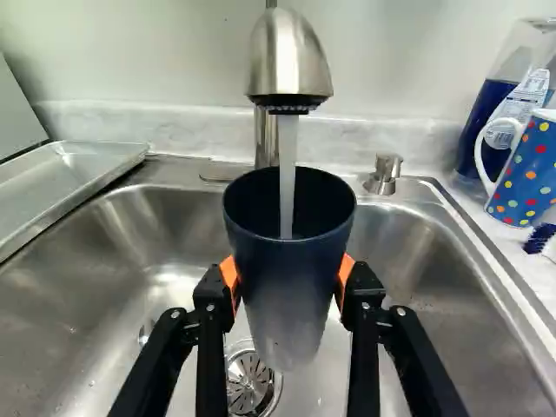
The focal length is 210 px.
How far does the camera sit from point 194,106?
40.5 centimetres

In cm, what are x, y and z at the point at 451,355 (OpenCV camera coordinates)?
(19.8, 16.7, 24.3)

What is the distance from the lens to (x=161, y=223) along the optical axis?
1.276ft

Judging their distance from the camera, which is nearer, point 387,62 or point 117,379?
point 117,379

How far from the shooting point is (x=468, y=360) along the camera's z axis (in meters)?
0.221

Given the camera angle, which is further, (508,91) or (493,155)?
(493,155)

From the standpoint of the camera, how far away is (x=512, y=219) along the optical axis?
0.285m

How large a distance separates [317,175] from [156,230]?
372 mm

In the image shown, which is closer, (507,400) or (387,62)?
(507,400)

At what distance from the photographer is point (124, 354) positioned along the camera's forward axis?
1.053ft

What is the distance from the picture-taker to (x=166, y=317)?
0.381 feet

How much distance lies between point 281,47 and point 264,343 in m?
0.171

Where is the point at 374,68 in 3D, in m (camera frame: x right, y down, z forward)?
(0.149, -0.250, 0.347)

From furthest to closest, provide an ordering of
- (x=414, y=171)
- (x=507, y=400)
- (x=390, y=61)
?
(x=414, y=171)
(x=390, y=61)
(x=507, y=400)

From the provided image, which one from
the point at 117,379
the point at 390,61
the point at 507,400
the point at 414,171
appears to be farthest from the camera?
the point at 414,171

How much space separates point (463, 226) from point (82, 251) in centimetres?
53.4

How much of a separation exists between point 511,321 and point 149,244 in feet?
1.696

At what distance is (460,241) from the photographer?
26.9 cm

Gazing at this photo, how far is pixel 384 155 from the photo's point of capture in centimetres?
33.1

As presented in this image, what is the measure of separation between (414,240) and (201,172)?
14.95 inches

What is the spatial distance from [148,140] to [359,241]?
0.471 m

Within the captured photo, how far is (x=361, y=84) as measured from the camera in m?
0.364

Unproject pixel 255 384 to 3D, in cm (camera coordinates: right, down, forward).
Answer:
(-4.7, 26.3, 32.1)
